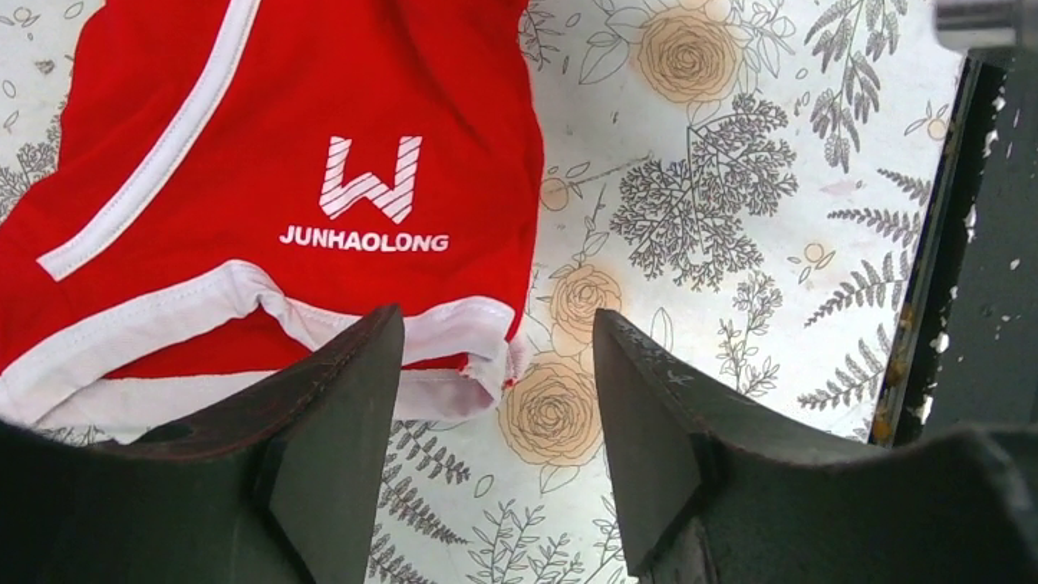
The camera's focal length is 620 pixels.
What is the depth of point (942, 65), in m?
0.248
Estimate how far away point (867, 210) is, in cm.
23.8
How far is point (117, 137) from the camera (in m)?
0.198
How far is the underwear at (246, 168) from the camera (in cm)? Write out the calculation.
True size: about 15.9 cm
Opposite edges: (58, 168), (541, 168)
Size in the image = 541 - 58 = 483 px
Depth = focal length * true size / size in the image = 620 * 15.9 / 483 = 20.4 cm
